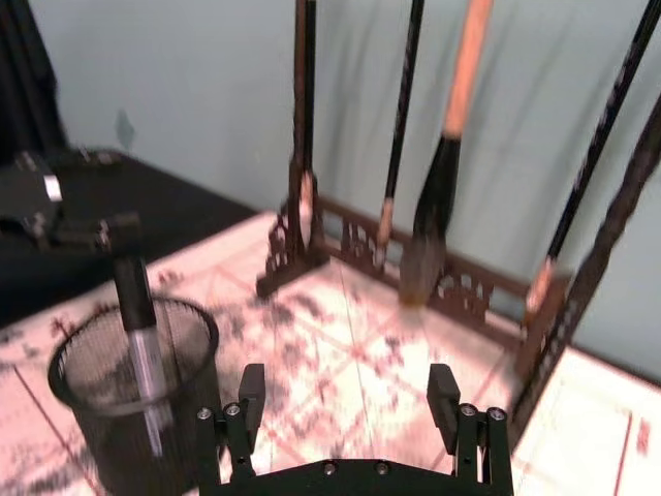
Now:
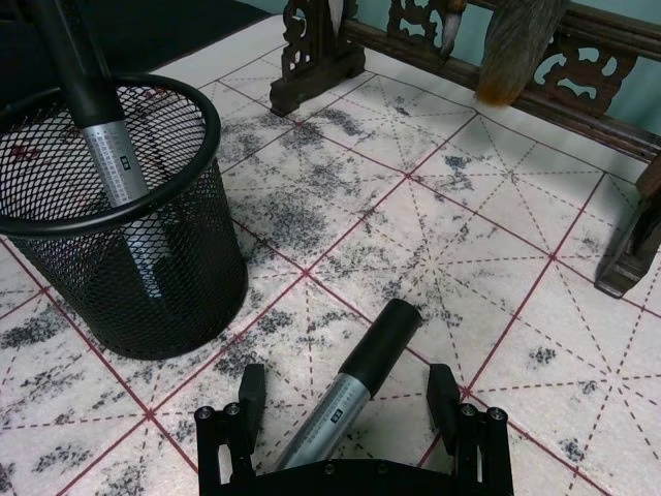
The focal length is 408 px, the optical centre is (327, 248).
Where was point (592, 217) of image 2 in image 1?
[493, 390]
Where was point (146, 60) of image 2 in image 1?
[162, 248]
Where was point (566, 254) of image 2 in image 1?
hidden
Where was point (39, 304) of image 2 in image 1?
[60, 457]
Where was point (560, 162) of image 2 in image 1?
[473, 343]
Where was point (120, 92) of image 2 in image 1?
[155, 307]
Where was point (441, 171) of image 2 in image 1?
[381, 350]
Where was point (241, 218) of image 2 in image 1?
[225, 386]
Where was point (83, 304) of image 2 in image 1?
[103, 459]
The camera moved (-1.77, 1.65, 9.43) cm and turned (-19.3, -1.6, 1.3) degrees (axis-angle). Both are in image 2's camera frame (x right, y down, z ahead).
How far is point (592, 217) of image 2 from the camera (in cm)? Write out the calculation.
Match in image 1: (493, 390)
Lens distortion: small
Corrected for the turn = (493, 390) rotated by (19.3, 1.6, -1.3) degrees = (499, 244)
Shift in x = 499 − 592 = -93 px
Pixels from centre = 499 − 327 = 172 px
Depth = (focal length × move right − pixels from centre × move ahead) ÷ shift = (408 × (-1.77) − 172 × 9.43) ÷ (-93) = (-722.16 − 1621.96) ÷ (-93) = -2344.12 ÷ (-93) = 25.2 cm
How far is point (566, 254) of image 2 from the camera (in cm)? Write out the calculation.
Match in image 1: hidden, so can't triangulate
Depth ≈ 23.1 cm
